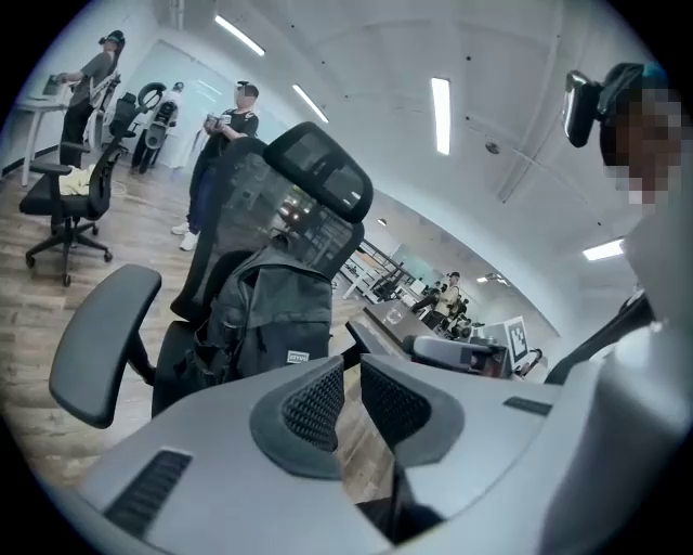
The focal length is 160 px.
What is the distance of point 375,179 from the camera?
3585 mm

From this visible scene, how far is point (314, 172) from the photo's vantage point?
432 millimetres

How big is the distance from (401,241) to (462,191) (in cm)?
243.9

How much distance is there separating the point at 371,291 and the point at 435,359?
10.762ft

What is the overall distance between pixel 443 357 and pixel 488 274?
5.612 m

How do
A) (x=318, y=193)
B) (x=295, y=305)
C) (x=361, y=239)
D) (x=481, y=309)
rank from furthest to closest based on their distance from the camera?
(x=481, y=309)
(x=361, y=239)
(x=318, y=193)
(x=295, y=305)

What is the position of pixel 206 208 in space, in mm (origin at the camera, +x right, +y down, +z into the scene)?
(-353, -168, 314)

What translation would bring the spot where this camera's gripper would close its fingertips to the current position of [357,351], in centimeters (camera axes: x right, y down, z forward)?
(2.1, 18.1, 36.9)

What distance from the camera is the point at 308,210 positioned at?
486mm

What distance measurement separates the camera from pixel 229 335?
0.245 metres

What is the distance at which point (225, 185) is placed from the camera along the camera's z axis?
323mm

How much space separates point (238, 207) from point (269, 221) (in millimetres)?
92

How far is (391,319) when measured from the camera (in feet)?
2.736

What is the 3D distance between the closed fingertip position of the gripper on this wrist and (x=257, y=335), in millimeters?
258

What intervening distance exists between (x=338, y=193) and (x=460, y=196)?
135.13 inches

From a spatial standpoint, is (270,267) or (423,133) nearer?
(270,267)

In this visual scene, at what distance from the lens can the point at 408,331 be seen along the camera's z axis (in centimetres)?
87.6

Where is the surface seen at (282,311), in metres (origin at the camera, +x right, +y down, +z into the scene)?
(-0.141, 0.076, 0.331)

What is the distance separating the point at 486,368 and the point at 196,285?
25.21 inches

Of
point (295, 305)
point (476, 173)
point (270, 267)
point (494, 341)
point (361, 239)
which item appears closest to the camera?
point (494, 341)

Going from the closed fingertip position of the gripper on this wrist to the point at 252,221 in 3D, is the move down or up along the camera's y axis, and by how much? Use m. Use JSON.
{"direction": "up", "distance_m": 0.204}

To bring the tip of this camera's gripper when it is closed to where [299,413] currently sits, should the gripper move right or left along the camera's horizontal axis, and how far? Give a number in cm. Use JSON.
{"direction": "left", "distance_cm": 3.1}

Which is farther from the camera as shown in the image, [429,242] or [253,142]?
[429,242]

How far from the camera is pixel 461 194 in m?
2.681

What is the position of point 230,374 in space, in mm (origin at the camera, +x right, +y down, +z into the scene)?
(-215, 179, 233)

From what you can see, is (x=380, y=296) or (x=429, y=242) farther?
(x=429, y=242)

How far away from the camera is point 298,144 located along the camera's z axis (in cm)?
35.6
